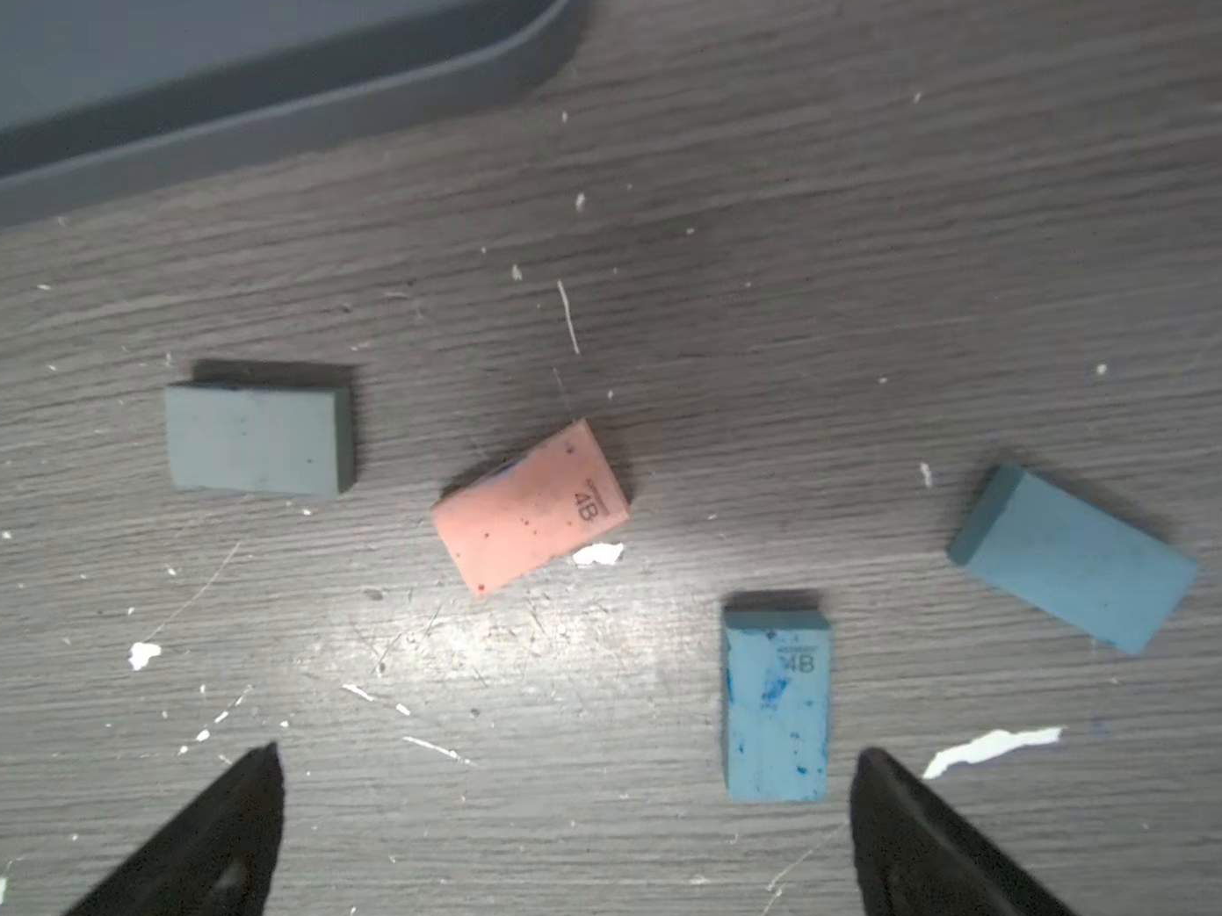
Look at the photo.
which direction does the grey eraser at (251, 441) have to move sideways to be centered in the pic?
Right
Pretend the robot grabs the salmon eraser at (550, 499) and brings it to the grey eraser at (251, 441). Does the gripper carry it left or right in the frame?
Left
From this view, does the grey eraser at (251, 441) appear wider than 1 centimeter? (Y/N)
Y
